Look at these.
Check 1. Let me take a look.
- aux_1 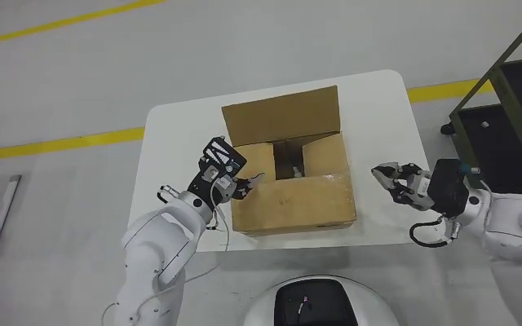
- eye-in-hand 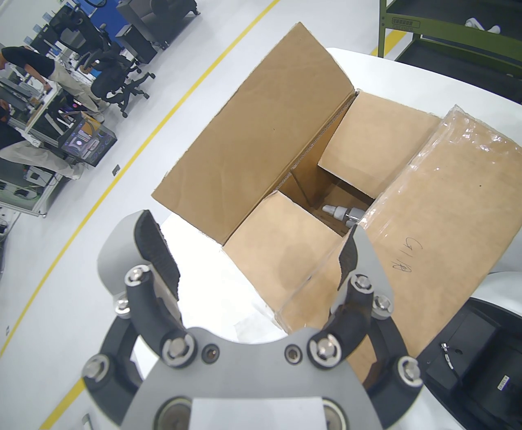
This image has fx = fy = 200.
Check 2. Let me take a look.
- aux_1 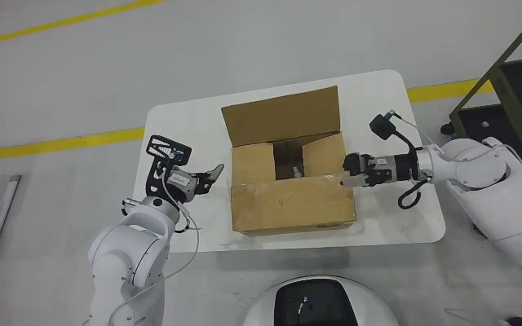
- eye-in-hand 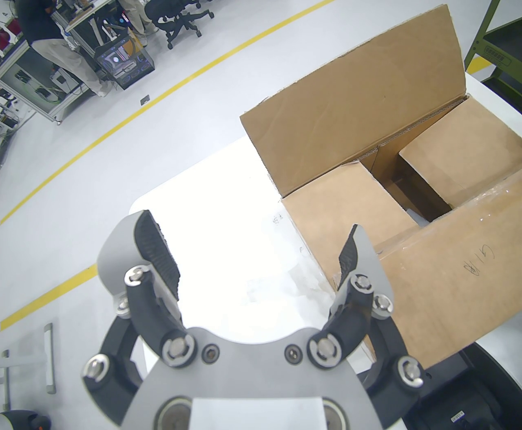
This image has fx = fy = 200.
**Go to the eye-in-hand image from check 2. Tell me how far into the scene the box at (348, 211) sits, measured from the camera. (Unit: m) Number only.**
0.24

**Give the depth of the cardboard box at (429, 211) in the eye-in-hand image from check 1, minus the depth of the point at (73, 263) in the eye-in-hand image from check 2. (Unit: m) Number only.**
-1.28

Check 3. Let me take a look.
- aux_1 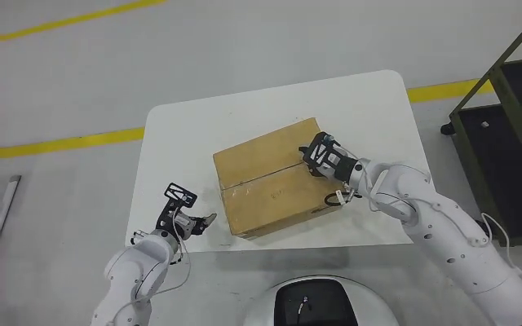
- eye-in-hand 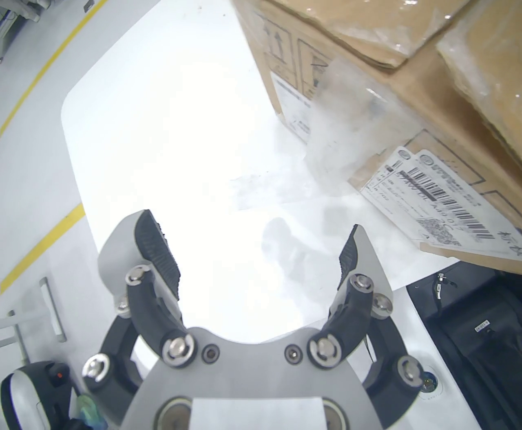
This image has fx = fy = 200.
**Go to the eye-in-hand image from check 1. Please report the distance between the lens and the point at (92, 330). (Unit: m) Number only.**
1.48

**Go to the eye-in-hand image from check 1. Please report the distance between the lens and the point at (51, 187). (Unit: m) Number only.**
2.47

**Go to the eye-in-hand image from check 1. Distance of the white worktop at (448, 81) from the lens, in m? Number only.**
0.37

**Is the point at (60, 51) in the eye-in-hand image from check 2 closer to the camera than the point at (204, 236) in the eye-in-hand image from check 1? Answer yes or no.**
No.

